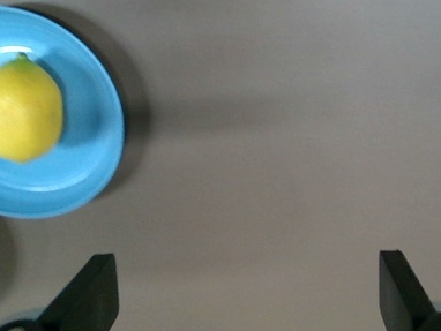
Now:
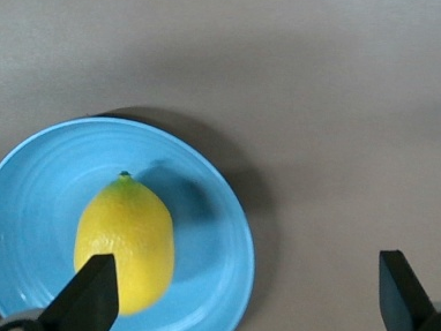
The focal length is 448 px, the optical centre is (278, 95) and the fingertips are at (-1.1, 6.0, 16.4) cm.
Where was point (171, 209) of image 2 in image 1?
[61, 87]
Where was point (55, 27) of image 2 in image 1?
out of view
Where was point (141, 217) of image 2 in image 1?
[33, 88]
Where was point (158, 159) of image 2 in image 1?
[54, 48]
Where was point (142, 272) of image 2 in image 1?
[30, 130]
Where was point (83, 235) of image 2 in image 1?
out of view
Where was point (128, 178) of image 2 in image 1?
[25, 58]
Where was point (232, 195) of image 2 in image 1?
[114, 88]
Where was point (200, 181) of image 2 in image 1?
[88, 70]
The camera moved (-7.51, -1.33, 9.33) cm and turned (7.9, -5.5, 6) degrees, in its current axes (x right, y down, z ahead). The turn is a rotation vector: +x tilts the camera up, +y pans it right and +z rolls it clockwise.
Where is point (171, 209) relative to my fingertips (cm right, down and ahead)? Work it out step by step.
In image 1: (61, 87)
Lens distortion: small
Corrected for the turn = (61, 87) rotated by (-7.9, 5.5, -6) degrees = (113, 168)
Shift in x = 113 - 171 = -58 px
Pixels from centre = 113 - 278 = -165 px
Depth = (focal length × move right - pixels from centre × move ahead) / shift = (448 × (-7.51) - (-165) × 9.33) / (-58) = (-3364.48 - (-1539.45)) / (-58) = -1825.03 / (-58) = 31.5 cm
Right of the camera = (x - centre x) × depth / focal length = (171 - 278) × 31.5 / 448 = -7.5 cm
Down from the camera = (y - centre y) × depth / focal length = (209 - 95) × 31.5 / 448 = 8.0 cm
From the fingertips = (right, down, depth) - fingertips = (-7.5, 8.0, 31.5) - (-1.1, 6.0, 16.4) = (-6.4, 2.0, 15.1) cm
Between the fingers? no
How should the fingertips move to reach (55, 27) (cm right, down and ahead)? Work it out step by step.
In image 1: out of view, so can't triangulate
Depth by eye ≈ 30.9 cm
Right of the camera = (x - centre x) × depth / focal length = (55 - 278) × 30.9 / 448 = -15.4 cm
Down from the camera = (y - centre y) × depth / focal length = (27 - 95) × 30.9 / 448 = -4.7 cm
From the fingertips = (right, down, depth) - fingertips = (-15.4, -4.7, 30.9) - (-1.1, 6.0, 16.4) = (-14.3, -10.7, 14.5) cm
Between the fingers? no
